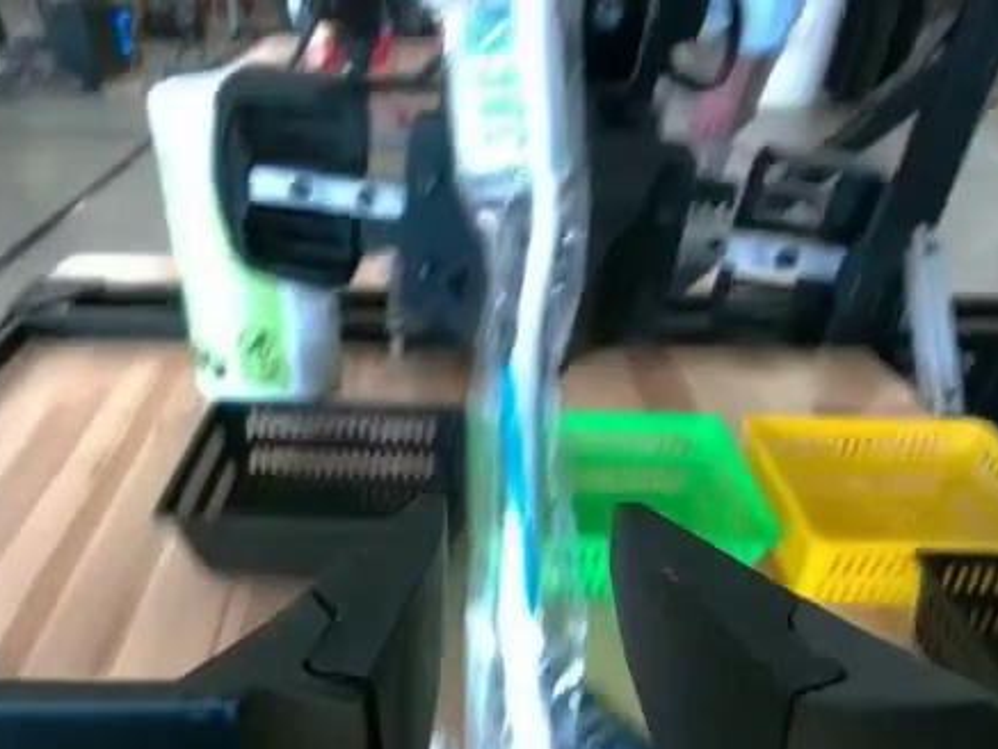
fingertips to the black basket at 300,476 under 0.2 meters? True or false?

False.

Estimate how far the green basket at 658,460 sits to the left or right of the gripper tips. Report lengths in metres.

Right: 0.112 meters.

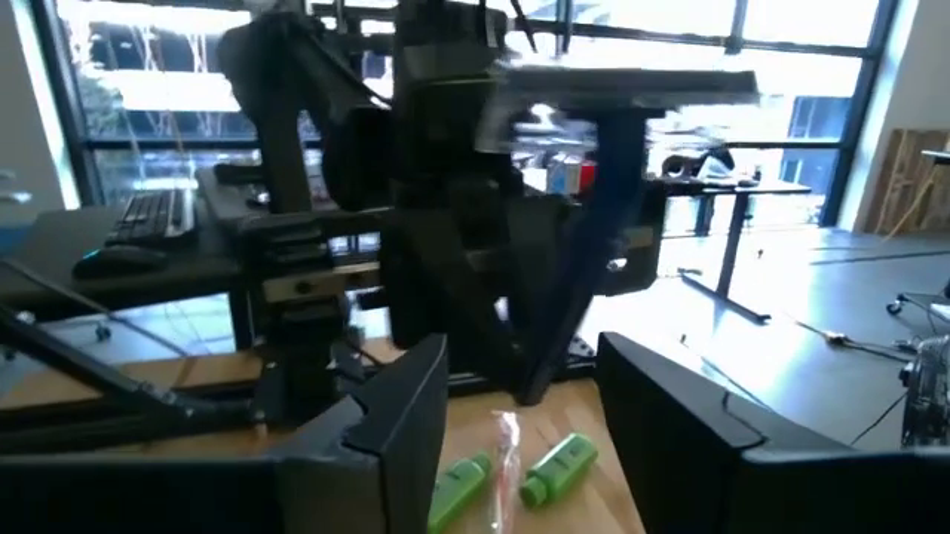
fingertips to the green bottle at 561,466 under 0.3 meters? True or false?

False.

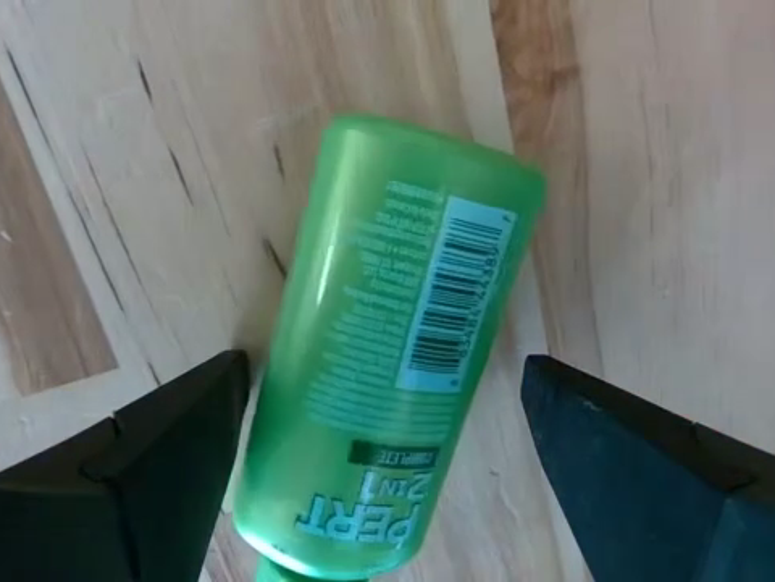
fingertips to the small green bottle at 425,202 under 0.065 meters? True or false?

True.

